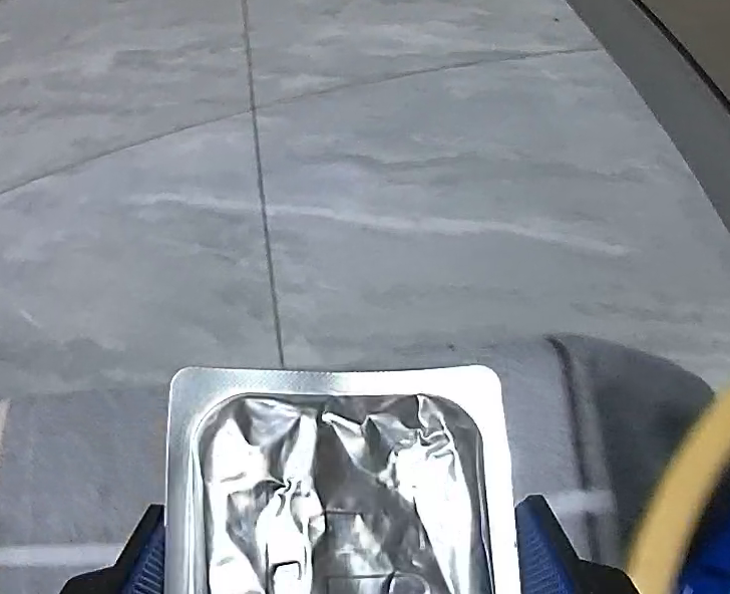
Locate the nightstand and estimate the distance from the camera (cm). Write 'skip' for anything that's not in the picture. skip
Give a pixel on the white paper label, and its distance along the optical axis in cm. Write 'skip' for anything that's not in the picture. skip
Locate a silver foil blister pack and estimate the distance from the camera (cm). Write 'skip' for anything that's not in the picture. (344, 590), 9.7 centimetres
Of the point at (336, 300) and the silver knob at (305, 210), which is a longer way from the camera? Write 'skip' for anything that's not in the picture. skip
